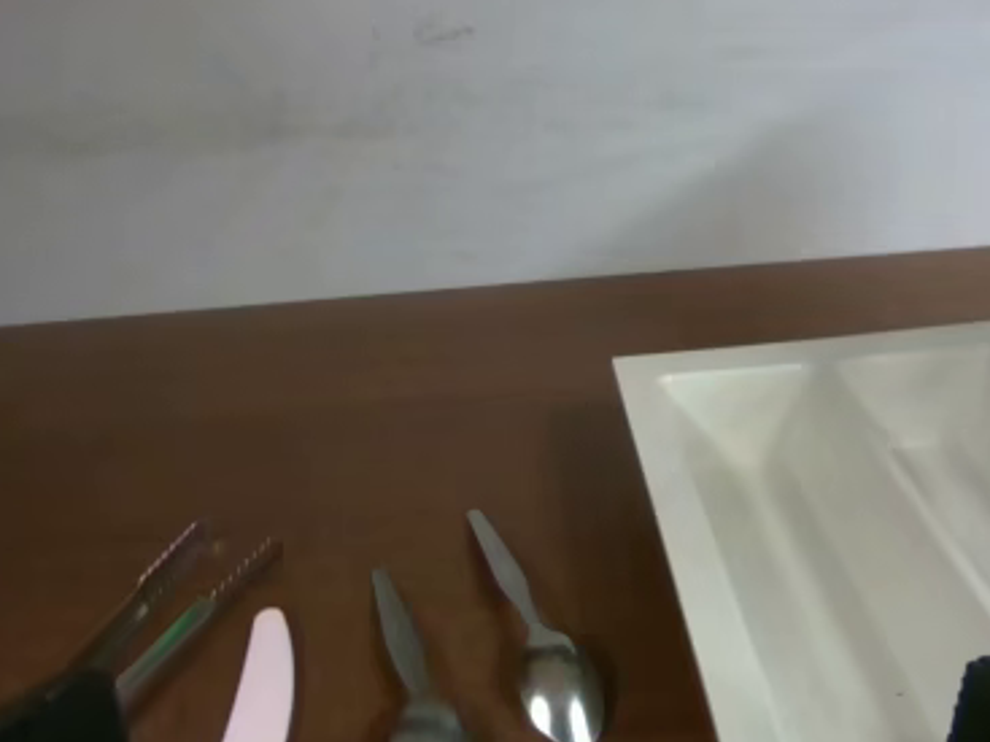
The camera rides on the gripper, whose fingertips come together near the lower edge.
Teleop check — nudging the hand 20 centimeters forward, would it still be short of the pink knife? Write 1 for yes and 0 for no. 0
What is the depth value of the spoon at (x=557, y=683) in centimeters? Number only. 30
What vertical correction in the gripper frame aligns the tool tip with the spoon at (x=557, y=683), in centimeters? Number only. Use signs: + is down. 15
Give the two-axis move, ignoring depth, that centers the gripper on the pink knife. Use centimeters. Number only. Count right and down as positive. [-10, 16]
